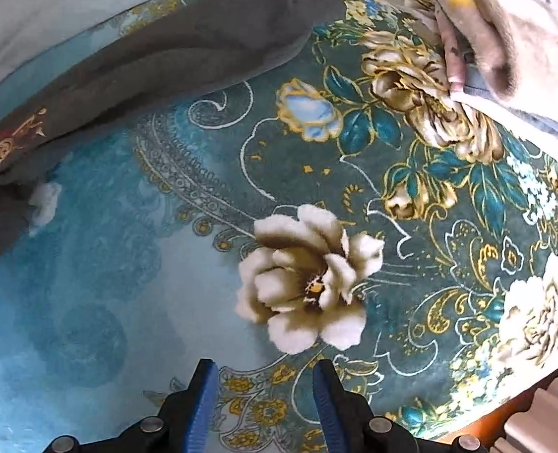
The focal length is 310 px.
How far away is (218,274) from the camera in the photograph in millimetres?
298

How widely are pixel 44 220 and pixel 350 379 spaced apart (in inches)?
15.24

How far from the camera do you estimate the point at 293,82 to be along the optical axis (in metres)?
0.332

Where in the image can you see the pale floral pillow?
(533,45)

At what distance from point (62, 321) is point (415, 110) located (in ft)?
1.583

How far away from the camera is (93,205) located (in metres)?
0.297

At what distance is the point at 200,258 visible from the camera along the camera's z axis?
0.301 meters

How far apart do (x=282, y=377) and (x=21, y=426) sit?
38.3 cm

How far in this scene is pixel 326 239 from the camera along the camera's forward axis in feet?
0.992

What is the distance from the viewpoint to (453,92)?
33.1 cm

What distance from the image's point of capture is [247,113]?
0.325 metres

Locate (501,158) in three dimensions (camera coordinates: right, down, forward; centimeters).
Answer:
(28.9, -10.3, 31.9)

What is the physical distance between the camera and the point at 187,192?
0.311 m

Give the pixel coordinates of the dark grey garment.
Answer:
(138, 72)

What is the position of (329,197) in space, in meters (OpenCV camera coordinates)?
(0.051, -0.030, 0.310)

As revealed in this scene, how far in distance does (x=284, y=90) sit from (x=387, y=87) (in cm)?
12.5
